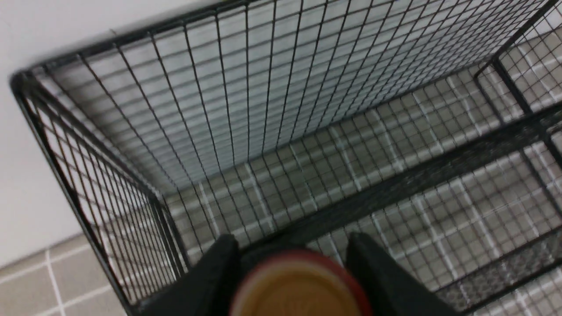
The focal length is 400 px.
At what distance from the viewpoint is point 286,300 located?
8.2cm

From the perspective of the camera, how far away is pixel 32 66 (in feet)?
0.51

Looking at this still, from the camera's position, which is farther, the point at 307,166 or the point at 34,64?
the point at 307,166

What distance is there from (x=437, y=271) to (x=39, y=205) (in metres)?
0.33

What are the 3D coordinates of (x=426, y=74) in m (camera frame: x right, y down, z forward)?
(0.138, -0.085, 0.382)

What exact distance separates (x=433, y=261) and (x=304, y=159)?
0.15 m

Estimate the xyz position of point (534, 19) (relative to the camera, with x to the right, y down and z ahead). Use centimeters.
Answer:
(22.0, -12.5, 34.7)

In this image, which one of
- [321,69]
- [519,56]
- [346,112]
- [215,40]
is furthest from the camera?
[519,56]

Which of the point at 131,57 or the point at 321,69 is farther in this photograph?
the point at 321,69

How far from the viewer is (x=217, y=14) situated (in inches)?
6.65

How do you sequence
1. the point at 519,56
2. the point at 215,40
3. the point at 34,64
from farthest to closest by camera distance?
the point at 519,56 → the point at 215,40 → the point at 34,64

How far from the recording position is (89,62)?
0.16m

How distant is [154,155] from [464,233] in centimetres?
29.4

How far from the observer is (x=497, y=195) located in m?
0.40

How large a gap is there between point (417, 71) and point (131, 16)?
27.3 cm

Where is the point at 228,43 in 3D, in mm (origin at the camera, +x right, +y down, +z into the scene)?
(-27, -59, 195)

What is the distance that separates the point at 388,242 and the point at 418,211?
0.04 metres

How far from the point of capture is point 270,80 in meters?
0.25

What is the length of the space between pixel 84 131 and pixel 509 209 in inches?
14.98

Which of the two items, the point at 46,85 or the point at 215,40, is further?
the point at 215,40

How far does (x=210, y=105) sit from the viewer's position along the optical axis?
0.796 ft

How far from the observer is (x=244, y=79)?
0.765 feet

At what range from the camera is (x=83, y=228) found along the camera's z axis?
16.4 cm
